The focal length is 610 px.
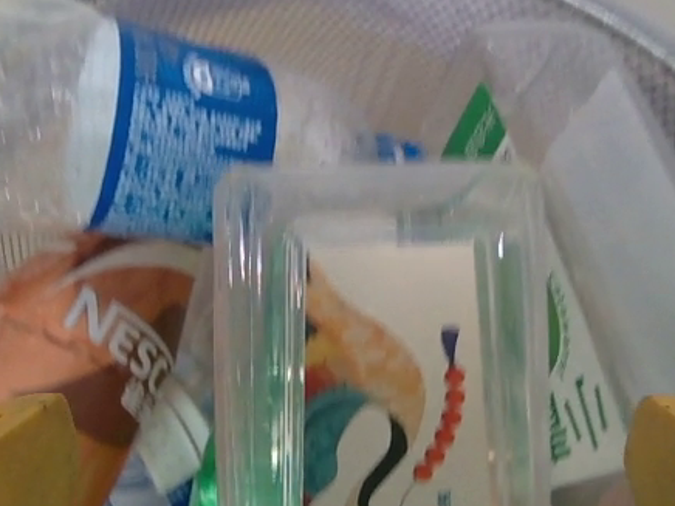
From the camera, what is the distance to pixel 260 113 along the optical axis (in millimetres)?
156

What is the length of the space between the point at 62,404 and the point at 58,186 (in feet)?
0.192

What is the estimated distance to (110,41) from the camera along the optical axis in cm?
13.9

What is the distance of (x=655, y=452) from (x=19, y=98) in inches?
5.40

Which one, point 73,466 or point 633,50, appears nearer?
point 73,466

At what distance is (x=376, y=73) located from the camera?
0.217m

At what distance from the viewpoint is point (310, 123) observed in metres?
0.167

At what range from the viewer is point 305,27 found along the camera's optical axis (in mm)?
205

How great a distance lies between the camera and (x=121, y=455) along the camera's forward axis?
0.539 feet

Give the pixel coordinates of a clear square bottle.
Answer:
[381,361]

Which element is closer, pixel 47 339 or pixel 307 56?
pixel 47 339

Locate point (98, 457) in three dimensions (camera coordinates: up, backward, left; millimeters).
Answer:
(-50, -156, 59)

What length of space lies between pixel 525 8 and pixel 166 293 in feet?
0.441

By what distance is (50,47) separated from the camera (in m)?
0.135

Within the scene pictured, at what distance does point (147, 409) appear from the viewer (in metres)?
0.173

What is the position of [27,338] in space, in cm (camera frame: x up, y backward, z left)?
(-2.2, -15.9, 8.0)

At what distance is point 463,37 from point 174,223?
109 mm

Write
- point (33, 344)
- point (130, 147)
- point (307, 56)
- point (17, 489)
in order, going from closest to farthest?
point (17, 489), point (130, 147), point (33, 344), point (307, 56)
